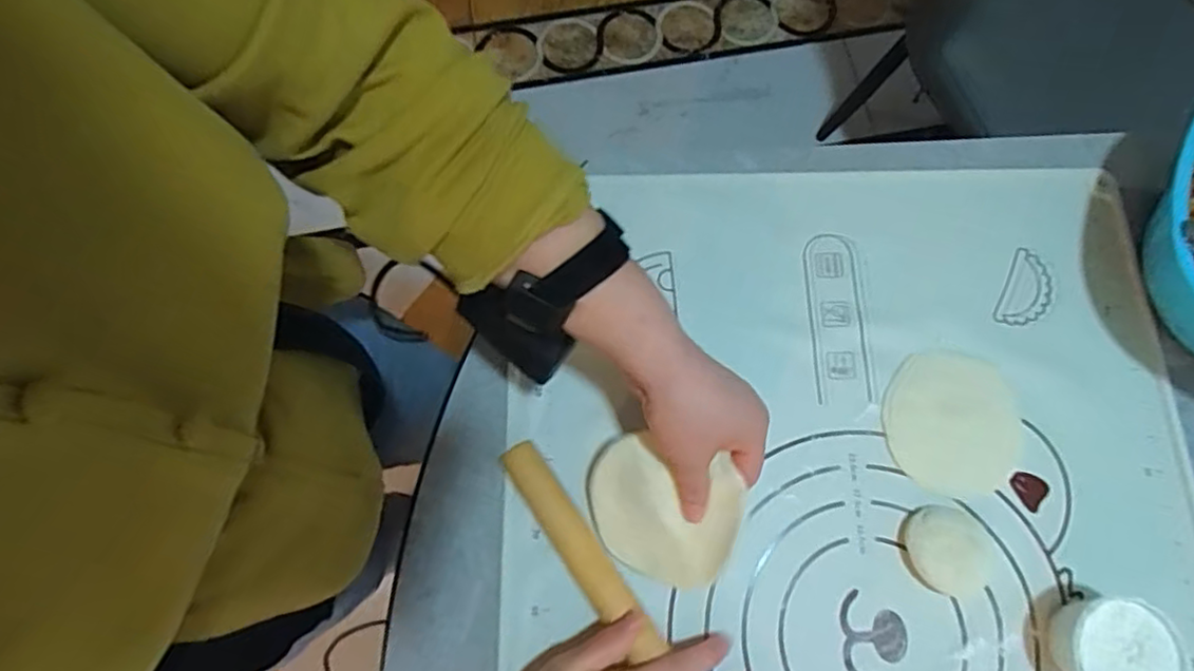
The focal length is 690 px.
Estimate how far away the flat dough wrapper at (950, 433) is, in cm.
50.3
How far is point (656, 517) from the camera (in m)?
0.448
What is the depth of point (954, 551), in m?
0.454
